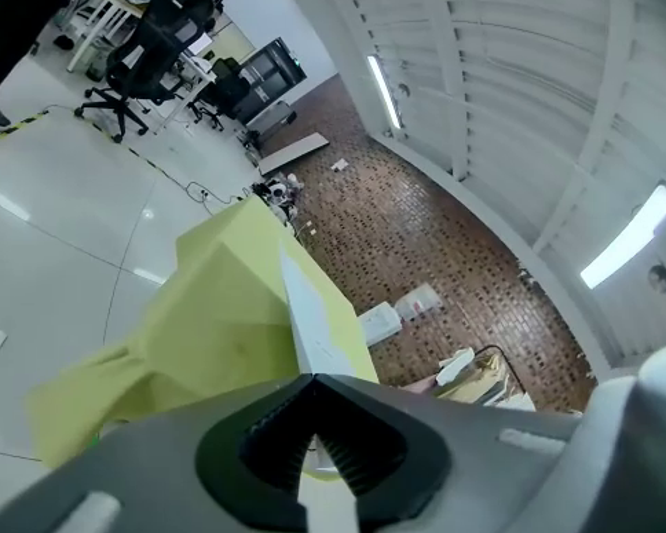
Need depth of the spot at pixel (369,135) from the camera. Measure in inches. 164.8 inches.
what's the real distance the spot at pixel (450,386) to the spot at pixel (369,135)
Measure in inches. About 185.2 inches.
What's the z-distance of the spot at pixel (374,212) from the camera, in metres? It's 3.261 metres away.
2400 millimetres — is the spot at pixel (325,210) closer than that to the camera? no
